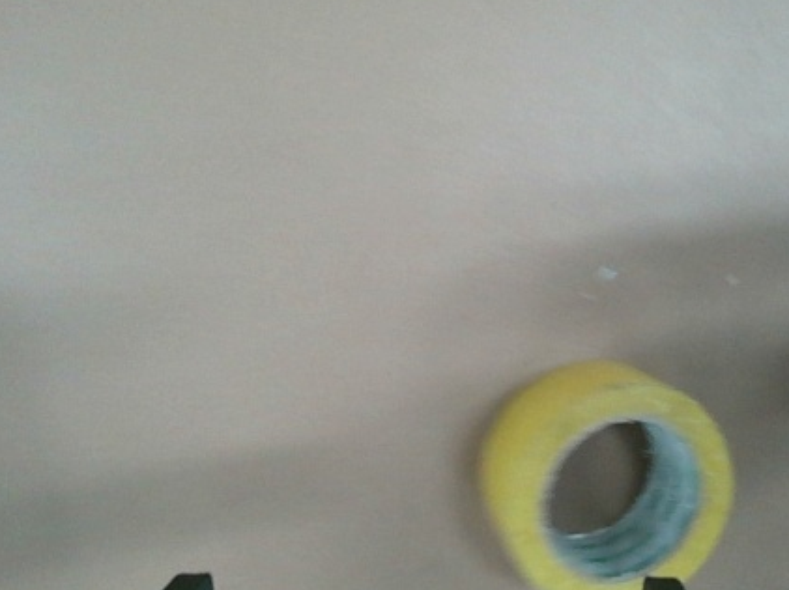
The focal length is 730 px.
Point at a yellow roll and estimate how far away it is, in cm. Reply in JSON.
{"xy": [668, 533], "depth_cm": 34.6}
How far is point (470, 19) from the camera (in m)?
0.320
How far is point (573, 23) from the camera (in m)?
0.329
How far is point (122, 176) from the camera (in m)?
0.303
